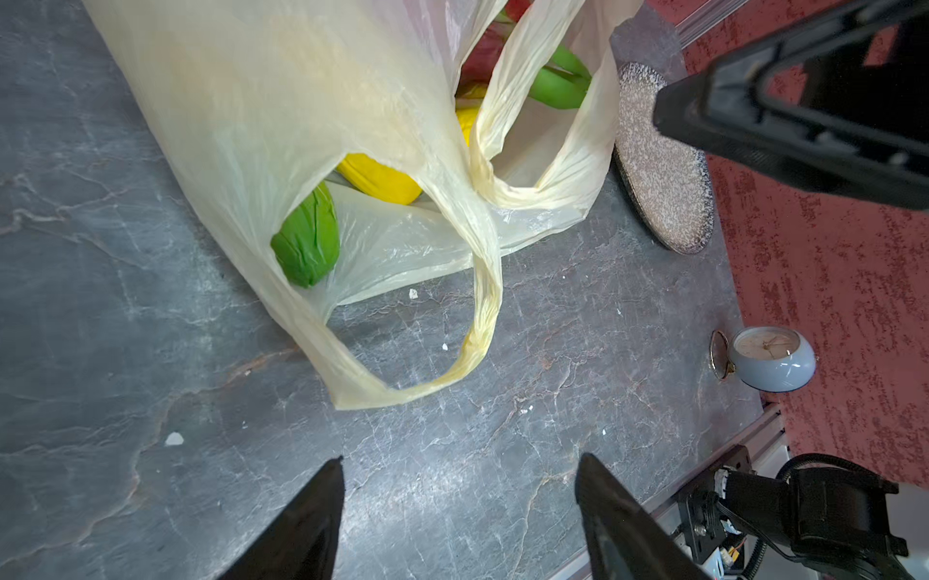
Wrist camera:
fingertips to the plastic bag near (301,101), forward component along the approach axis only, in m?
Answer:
Along the gripper's pointing direction, the plastic bag near (301,101) lies ahead of the fingertips by 0.079m.
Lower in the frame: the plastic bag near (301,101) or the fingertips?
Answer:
In the frame, the fingertips appear lower than the plastic bag near (301,101).
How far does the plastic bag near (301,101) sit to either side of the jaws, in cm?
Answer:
Lining my fingers up with the plastic bag near (301,101) takes a sideways move of 6.1cm to the left.
